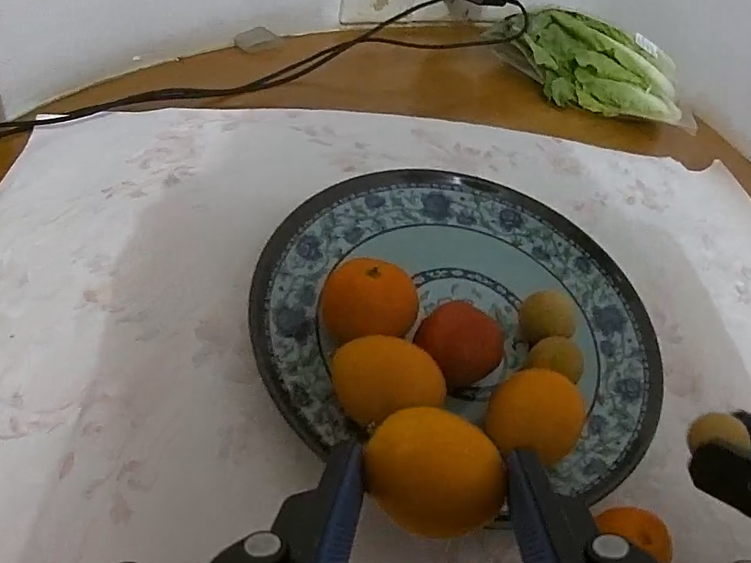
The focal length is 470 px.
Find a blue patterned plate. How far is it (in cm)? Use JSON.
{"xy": [478, 240], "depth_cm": 23.2}
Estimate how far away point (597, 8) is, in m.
0.560
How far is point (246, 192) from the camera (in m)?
0.225
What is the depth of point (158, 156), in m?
0.227
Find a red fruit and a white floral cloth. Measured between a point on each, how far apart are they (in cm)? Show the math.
Red fruit: at (457, 334), depth ≈ 16.2 cm
White floral cloth: at (88, 418), depth ≈ 13.7 cm
Offset across the image ≈ 13.6 cm
Depth offset = 16.2 - 13.7 = 2.5 cm
Straight-line distance = √(offset across the image² + depth offset²) = √(13.6² + 2.5²) = 13.8 cm
